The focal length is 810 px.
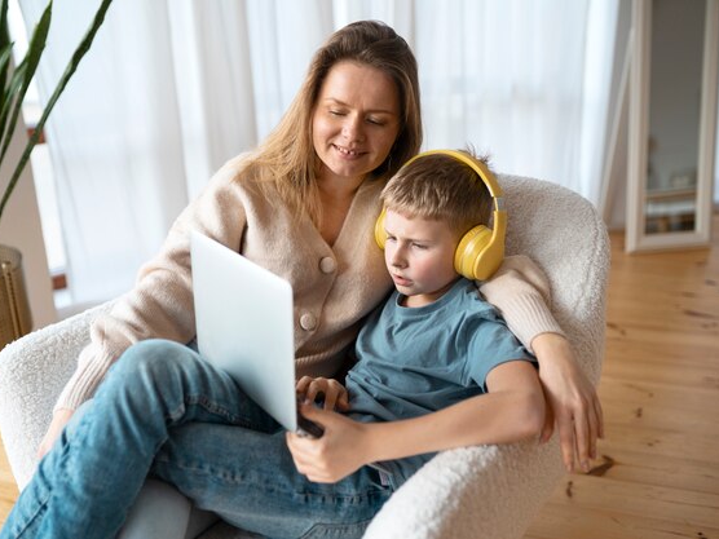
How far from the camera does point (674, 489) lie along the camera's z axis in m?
1.89

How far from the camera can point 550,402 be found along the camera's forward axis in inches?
45.5

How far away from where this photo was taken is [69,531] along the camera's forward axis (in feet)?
3.58

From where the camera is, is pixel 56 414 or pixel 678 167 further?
pixel 678 167

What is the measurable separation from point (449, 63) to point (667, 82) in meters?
0.85

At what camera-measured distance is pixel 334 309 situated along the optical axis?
1502 mm

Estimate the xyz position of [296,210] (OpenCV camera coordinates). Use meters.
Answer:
(-0.12, -0.11, 1.50)

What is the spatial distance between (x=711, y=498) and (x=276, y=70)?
6.08ft

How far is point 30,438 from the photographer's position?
1.37 metres

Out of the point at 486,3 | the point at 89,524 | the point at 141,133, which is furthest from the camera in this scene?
the point at 486,3

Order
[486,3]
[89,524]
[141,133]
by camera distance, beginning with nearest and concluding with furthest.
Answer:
[89,524] < [141,133] < [486,3]

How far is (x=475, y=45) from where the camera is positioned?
3.11m

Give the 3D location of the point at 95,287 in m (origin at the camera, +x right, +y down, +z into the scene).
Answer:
(-0.87, 0.06, 2.64)

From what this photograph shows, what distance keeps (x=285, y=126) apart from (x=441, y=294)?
44 centimetres

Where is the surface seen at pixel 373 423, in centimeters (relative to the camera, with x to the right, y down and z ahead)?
(2, 23, 120)

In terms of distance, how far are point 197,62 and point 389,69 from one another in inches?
53.0

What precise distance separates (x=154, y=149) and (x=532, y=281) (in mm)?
1613

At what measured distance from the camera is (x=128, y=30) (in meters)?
2.44

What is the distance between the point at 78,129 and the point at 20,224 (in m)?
0.33

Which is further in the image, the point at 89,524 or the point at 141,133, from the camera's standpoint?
the point at 141,133

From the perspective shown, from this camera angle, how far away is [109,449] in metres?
1.10

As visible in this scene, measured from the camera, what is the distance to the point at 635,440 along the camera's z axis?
2080 mm

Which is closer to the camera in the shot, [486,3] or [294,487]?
[294,487]
